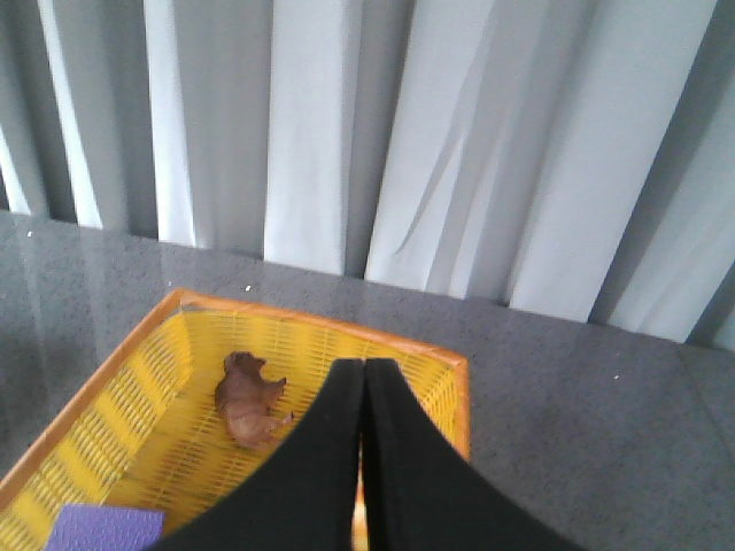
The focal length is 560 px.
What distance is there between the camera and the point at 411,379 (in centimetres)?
53.3

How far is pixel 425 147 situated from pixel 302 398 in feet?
0.933

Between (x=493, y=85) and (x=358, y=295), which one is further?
(x=358, y=295)

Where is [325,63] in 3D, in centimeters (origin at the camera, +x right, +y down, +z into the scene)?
(-3.8, -19.8, 56.5)

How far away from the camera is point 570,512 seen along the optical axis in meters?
0.484

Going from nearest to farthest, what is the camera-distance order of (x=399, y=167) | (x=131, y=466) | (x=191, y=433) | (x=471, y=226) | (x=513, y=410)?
1. (x=131, y=466)
2. (x=191, y=433)
3. (x=513, y=410)
4. (x=399, y=167)
5. (x=471, y=226)

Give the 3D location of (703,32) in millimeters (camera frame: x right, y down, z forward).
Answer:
(295, -199, 495)

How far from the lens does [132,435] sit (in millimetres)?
453

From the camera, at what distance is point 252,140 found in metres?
0.655

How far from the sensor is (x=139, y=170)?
0.709 meters

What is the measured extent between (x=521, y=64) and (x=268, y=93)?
26.7 cm

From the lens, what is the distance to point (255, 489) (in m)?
0.068

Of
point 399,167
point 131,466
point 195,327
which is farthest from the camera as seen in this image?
point 399,167

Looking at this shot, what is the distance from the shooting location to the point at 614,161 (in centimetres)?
57.6

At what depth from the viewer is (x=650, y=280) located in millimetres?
667

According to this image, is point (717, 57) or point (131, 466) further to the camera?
point (717, 57)

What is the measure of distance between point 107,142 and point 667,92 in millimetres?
607

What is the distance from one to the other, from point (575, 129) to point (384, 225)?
23.1cm

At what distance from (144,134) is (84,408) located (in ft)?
1.236

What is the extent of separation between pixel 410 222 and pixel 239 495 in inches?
23.40

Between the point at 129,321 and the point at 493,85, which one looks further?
the point at 129,321

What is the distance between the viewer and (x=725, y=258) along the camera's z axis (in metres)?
0.629

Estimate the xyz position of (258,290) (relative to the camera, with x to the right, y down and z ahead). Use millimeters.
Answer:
(-123, 34, 664)
